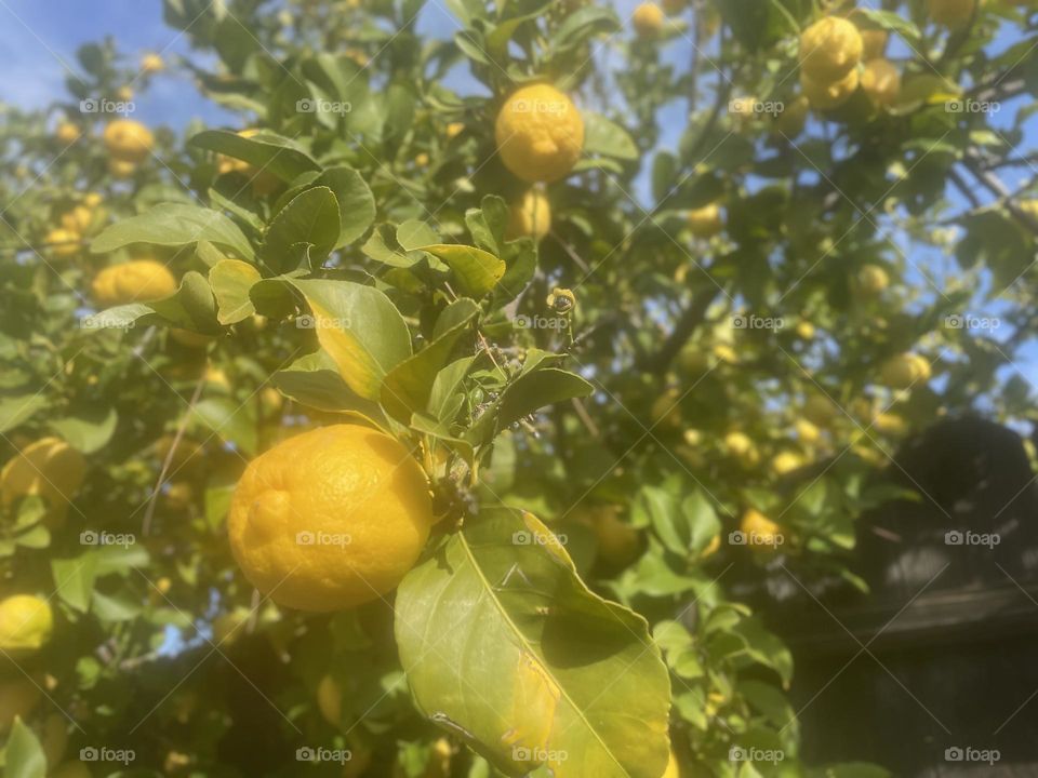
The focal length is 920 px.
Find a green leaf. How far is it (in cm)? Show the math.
Position in the image: (174, 229)
Opposite edges: (94, 240), (239, 229)
Size in the image = sqrt((239 - 94)^2 + (240 - 229)^2) = 145 px
Actual size ≈ 6.8 cm
Distance from the camera = focal length * actual size / size in the image = 920 * 6.8 / 145 = 43.1 cm
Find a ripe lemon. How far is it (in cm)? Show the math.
Position in the image: (330, 518)
Opposite edges: (235, 557), (425, 479)
Size in the image = sqrt((425 - 235)^2 + (557 - 479)^2) = 205 px
Actual size ≈ 8.2 cm
Distance from the camera = focal length * actual size / size in the image = 920 * 8.2 / 205 = 36.8 cm
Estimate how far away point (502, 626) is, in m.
0.364
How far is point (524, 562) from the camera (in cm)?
36.3
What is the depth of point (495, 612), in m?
0.367
